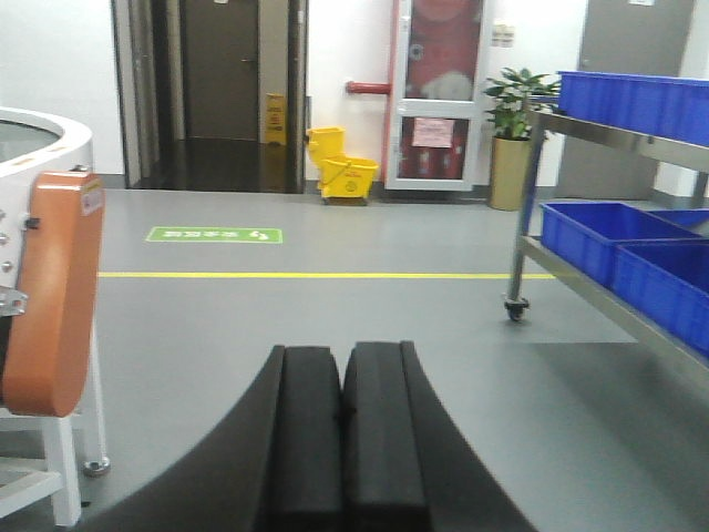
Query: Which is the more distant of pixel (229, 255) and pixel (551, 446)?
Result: I'd go with pixel (229, 255).
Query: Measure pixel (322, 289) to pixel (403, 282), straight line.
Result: That's roughly 1.4 ft.
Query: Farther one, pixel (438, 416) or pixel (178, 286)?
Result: Pixel (178, 286) sits farther back.
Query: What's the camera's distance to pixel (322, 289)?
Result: That's 8.4 ft.
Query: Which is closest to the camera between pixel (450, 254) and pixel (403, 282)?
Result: It looks like pixel (403, 282) is nearer.
